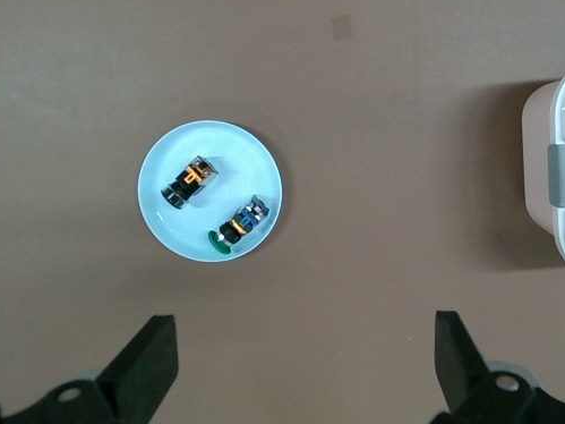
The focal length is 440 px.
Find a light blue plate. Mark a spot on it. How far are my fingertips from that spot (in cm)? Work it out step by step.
Where the fingertips would meet: pixel (308, 322), depth ≈ 16.4 cm
Light blue plate: pixel (246, 166), depth ≈ 58.0 cm
Forward = object depth - fingertip depth = 58.0 - 16.4 = 41.6 cm
Right of the fingertips ≈ -10.9 cm
Down from the fingertips ≈ -5.0 cm
Distance = √(forward² + right² + down²) = √(41.6² + (-10.9)² + (-5.0)²) = 43.3 cm
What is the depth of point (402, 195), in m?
0.59
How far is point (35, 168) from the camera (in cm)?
57.6
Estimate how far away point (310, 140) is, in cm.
58.1
